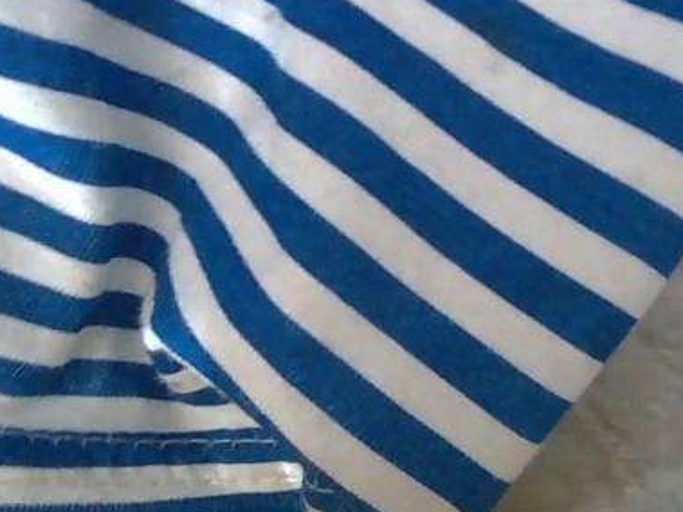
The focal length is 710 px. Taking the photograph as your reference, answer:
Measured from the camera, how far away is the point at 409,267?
0.240ft

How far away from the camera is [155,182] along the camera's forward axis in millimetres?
87

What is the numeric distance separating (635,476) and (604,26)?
53mm

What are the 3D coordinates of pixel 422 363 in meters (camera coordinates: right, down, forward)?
(0.009, 0.011, 0.073)

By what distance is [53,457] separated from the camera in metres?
0.085

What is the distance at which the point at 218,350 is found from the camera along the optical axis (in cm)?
8.2

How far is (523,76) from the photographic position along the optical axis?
2.75 inches

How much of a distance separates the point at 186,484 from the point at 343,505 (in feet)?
0.084

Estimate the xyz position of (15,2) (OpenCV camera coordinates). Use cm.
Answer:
(-3.6, -2.8, 8.1)

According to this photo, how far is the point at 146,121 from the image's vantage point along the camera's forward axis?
0.086 m

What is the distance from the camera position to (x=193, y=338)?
0.278 ft

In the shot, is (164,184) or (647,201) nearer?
(647,201)

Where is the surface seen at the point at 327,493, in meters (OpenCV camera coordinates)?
(-0.002, 0.026, 0.076)

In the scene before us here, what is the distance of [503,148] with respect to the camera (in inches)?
2.77

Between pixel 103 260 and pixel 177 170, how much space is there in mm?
14

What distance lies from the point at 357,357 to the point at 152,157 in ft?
0.117

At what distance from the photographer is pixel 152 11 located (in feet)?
0.279
